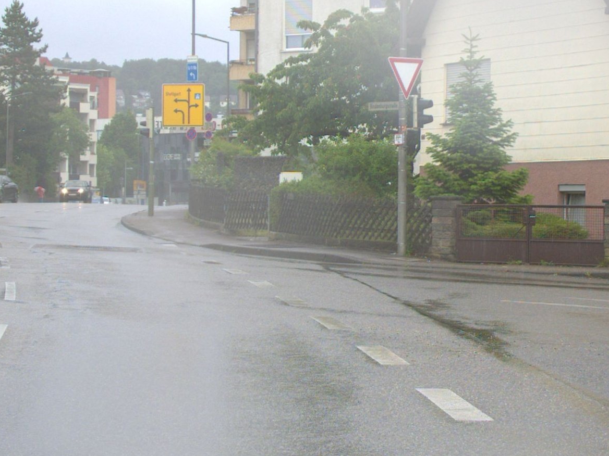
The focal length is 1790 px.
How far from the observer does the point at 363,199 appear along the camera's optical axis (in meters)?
33.2

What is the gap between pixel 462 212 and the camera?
31.1 metres

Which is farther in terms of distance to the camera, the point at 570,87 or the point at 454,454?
the point at 570,87

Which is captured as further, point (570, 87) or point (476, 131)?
point (570, 87)

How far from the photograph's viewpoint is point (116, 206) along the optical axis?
6247cm

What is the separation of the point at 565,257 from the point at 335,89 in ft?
44.7

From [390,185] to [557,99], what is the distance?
3.87m

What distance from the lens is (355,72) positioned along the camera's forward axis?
138ft

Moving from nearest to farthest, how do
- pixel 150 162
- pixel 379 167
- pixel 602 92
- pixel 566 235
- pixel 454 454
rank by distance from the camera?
pixel 454 454 → pixel 566 235 → pixel 602 92 → pixel 379 167 → pixel 150 162

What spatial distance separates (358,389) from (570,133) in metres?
22.6

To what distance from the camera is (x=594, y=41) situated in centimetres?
3401

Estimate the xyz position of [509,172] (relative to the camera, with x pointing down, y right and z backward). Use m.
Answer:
(-0.99, 3.67, -32.00)

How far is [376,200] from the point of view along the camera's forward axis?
118 ft

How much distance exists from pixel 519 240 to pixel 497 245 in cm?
47

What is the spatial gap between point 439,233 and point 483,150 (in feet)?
5.77

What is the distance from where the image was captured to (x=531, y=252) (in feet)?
99.4

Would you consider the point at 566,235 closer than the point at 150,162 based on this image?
Yes

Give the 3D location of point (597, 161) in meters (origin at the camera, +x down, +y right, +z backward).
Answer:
(-1.25, 5.57, -33.91)

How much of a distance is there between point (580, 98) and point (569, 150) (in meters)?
1.04

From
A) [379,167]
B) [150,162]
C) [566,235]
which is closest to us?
[566,235]

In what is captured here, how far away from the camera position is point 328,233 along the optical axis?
114 feet

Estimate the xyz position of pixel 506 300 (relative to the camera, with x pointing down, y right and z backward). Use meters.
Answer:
(0.86, 2.39, -21.19)

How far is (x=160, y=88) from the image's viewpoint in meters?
62.3
